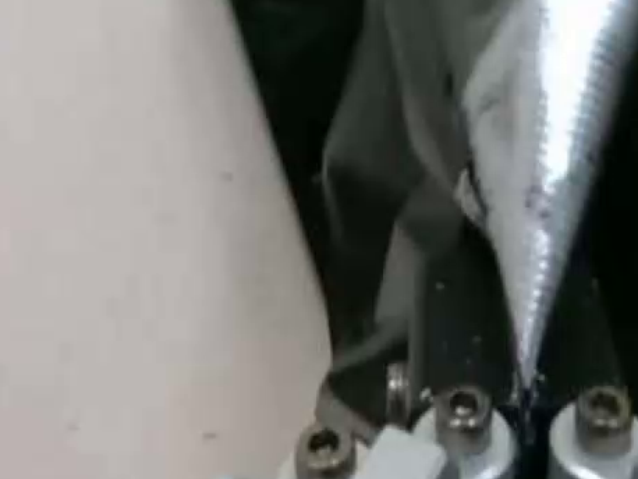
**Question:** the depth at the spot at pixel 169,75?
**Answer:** 15.2 inches.

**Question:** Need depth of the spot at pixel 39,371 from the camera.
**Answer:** 15.9 inches.

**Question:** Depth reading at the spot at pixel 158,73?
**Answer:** 15.2 inches.

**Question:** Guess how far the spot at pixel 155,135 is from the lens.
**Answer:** 15.4 inches.

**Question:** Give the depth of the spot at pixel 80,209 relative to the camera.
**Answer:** 15.4 inches.

